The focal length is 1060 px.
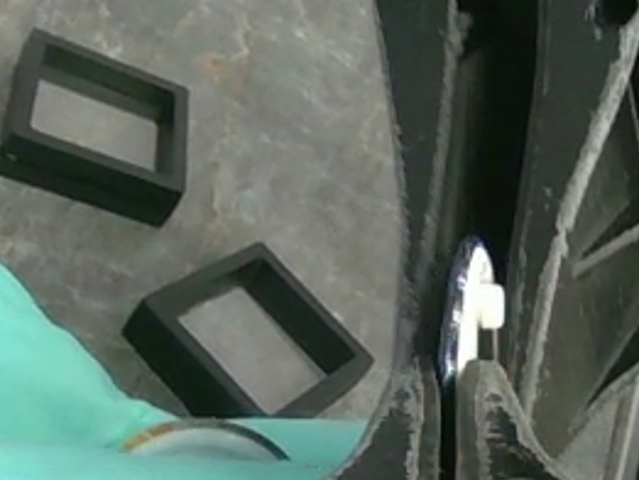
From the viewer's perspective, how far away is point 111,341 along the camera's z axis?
39.5cm

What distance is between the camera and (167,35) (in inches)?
20.92

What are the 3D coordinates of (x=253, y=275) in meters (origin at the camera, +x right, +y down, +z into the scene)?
(-0.025, 0.015, 0.441)

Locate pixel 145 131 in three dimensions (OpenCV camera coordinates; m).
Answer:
(-0.073, -0.047, 0.474)

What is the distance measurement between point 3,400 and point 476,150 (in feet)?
0.65

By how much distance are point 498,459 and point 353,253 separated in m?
0.39

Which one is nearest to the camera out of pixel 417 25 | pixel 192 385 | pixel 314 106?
pixel 417 25

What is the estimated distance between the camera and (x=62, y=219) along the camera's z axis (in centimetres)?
42.1

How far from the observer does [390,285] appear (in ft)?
1.62

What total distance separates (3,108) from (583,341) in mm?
327

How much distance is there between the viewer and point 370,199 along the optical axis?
1.738ft

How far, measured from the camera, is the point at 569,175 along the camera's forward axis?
0.17m

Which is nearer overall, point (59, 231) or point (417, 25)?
point (417, 25)

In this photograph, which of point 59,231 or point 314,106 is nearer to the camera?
point 59,231

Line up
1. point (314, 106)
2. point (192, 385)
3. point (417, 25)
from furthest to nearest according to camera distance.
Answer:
point (314, 106) → point (192, 385) → point (417, 25)

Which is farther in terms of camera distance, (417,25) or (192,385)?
(192,385)

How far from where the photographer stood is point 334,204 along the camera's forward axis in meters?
0.51

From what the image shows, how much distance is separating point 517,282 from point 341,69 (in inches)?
17.38

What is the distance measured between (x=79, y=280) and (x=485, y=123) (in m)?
0.25

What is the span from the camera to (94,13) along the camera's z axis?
1.680 ft

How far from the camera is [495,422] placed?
11.5cm

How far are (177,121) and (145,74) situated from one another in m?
0.03

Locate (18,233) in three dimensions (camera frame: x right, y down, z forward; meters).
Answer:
(-0.108, -0.002, 0.405)
